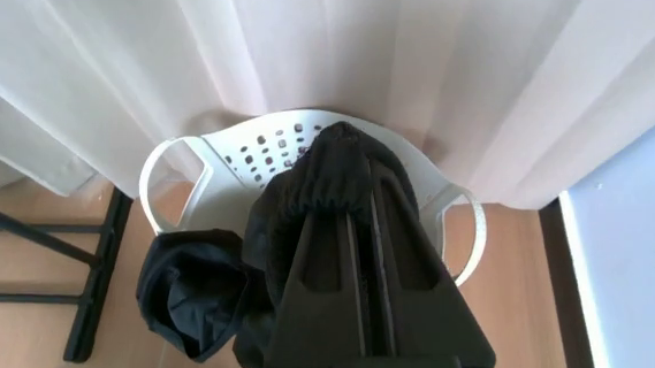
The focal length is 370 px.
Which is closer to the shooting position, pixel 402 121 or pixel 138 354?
pixel 402 121

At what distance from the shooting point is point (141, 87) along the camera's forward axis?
21.56 inches

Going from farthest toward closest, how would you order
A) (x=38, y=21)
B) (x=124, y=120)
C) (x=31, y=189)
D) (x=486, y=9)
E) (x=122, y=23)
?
(x=31, y=189) > (x=124, y=120) > (x=38, y=21) > (x=122, y=23) > (x=486, y=9)

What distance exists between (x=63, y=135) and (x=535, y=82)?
29.83 inches

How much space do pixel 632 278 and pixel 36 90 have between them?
38.89 inches

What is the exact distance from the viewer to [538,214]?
0.867 m

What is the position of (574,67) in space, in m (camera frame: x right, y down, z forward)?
(0.295, -0.140, 0.449)

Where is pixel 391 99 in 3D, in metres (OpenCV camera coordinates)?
(0.094, -0.124, 0.553)

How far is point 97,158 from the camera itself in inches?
29.51

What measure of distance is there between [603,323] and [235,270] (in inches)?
25.23

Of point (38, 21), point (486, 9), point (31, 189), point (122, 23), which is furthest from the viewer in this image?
point (31, 189)

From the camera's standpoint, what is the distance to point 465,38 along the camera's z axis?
17.12 inches

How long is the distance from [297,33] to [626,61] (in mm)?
392

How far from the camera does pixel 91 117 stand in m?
0.685

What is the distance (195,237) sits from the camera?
1.759 ft

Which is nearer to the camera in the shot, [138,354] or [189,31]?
[189,31]

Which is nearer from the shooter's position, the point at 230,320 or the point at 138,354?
the point at 230,320

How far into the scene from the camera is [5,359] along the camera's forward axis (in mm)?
764

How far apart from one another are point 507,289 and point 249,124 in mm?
629

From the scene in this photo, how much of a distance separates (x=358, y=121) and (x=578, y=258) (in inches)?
20.19

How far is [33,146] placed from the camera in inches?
30.17

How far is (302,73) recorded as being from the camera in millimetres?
541

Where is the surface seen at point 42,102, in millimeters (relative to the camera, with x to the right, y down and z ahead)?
(-462, -131, 604)
